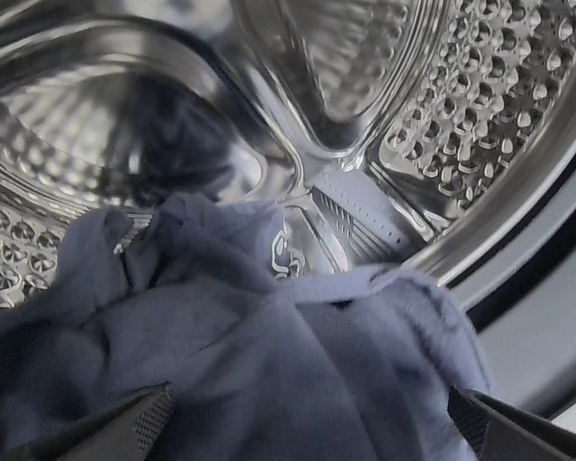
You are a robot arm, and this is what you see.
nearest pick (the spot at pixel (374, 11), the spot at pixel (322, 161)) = The spot at pixel (374, 11).
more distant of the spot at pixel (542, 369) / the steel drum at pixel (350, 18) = The steel drum at pixel (350, 18).
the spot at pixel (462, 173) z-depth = 239 mm.
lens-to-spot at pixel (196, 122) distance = 265 mm.
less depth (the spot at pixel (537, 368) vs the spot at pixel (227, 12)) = The spot at pixel (537, 368).
